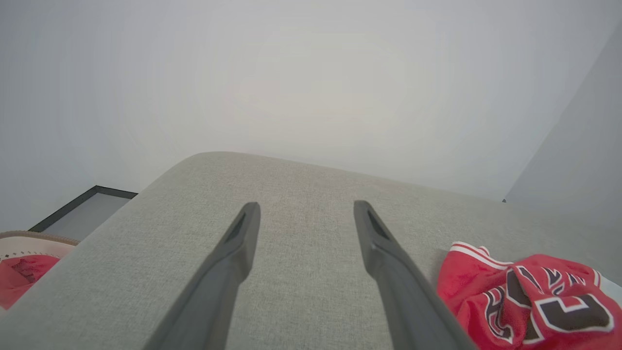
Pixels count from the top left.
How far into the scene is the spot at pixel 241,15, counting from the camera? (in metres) About 0.551 m from the camera.
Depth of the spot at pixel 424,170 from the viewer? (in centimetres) The depth is 71.0 cm.
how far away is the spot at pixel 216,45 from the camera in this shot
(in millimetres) I'd estimate 590 mm.
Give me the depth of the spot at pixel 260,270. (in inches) Close to 10.0 in.
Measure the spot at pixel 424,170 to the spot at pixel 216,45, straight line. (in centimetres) My estimate is 66.6 cm.
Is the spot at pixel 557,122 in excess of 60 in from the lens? nope
